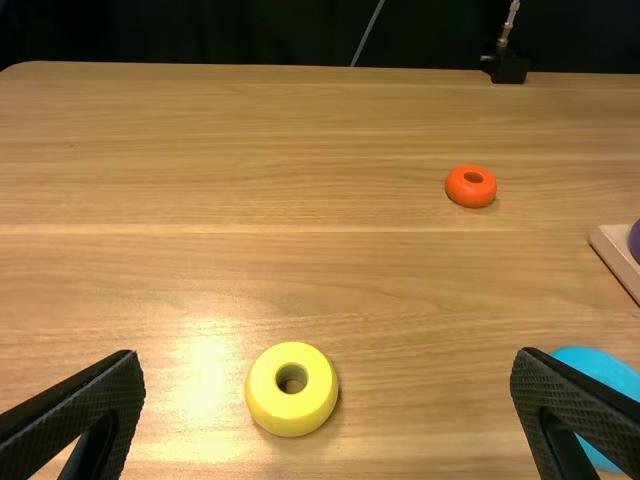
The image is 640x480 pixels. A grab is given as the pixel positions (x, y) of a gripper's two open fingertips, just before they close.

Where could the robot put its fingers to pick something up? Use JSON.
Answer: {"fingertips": [[433, 181], [506, 203]]}

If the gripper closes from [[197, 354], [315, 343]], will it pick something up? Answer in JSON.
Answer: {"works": false, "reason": "slips"}

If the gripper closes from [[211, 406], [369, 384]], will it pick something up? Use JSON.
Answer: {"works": true}

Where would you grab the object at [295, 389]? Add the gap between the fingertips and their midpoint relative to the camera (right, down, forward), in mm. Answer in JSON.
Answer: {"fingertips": [[227, 400], [356, 390]], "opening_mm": 68, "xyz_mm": [-16, 84, 207]}

